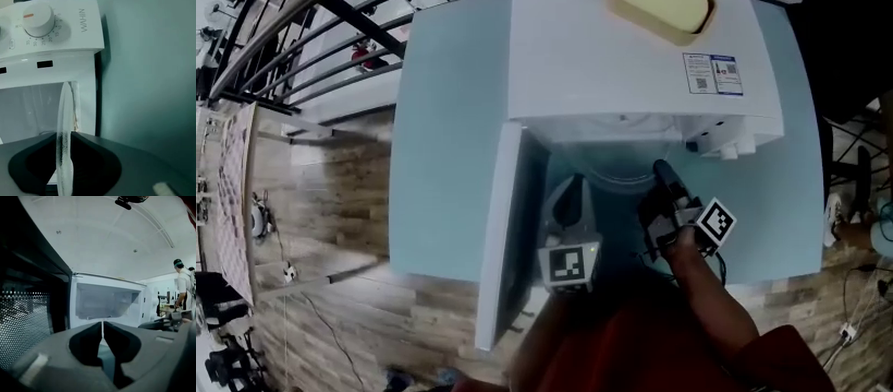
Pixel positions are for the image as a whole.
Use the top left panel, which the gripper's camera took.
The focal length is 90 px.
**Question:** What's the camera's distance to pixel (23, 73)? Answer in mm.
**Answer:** 93 millimeters

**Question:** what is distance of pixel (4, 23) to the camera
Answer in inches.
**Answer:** 1.7 inches

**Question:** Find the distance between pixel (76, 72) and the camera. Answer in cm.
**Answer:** 12.4 centimeters

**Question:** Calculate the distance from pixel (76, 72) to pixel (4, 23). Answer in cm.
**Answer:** 12.2 centimeters

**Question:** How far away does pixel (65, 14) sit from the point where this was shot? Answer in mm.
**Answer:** 73 millimeters

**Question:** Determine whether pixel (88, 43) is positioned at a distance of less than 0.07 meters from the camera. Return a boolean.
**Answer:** false

